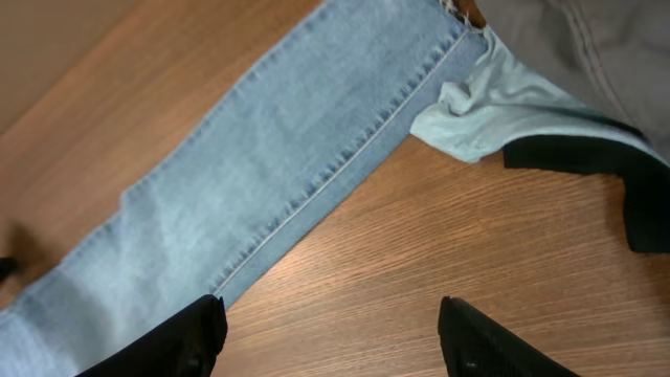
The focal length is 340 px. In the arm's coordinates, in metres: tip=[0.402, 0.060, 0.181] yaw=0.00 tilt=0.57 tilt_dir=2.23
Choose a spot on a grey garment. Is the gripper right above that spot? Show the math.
Grey garment: pixel (594, 42)
Where the gripper would land: (419, 233)
Gap right in the image ≈ 0.099 m
Gap up in the image ≈ 0.113 m
Image right, in the arm's axes = (cos(yaw), sin(yaw)) = (cos(0.00), sin(0.00)) = (1.000, 0.000)
Image up, in the arm's axes = (-sin(yaw), cos(yaw)) = (0.000, 1.000)
Move = gap right * image right + gap up * image up = 0.099 * (1.000, 0.000) + 0.113 * (0.000, 1.000) = (0.099, 0.113) m
Goal = tip + move = (0.402, 0.060) + (0.099, 0.113) = (0.501, 0.173) m
Length of the move = sqrt(0.099^2 + 0.113^2) = 0.150 m
Lined up (within 0.02 m)? 0.150 >= 0.02, so no
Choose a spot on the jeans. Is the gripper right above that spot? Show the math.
Jeans: pixel (308, 124)
Where the gripper would land: (419, 233)
Gap right in the image ≈ -0.100 m
Gap up in the image ≈ 0.095 m
Image right, in the arm's axes = (cos(yaw), sin(yaw)) = (cos(0.00), sin(0.00)) = (1.000, 0.000)
Image up, in the arm's axes = (-sin(yaw), cos(yaw)) = (0.000, 1.000)
Move = gap right * image right + gap up * image up = -0.100 * (1.000, 0.000) + 0.095 * (0.000, 1.000) = (-0.100, 0.095) m
Goal = tip + move = (0.402, 0.060) + (-0.100, 0.095) = (0.302, 0.155) m
Length of the move = sqrt((-0.100)^2 + 0.095^2) = 0.138 m
Lined up (within 0.02 m)? 0.138 >= 0.02, so no
